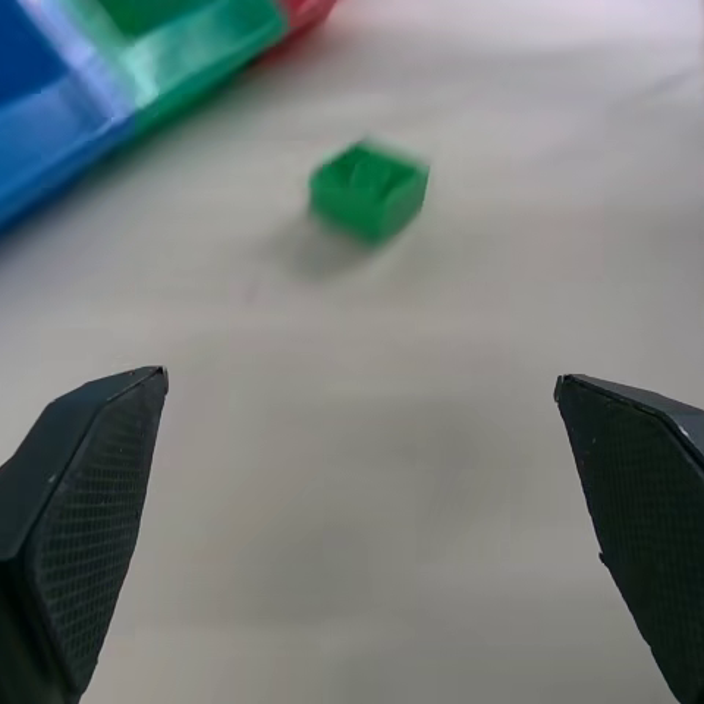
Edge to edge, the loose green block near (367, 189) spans 3.9 cm.
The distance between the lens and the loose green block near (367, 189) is 20.7 cm.
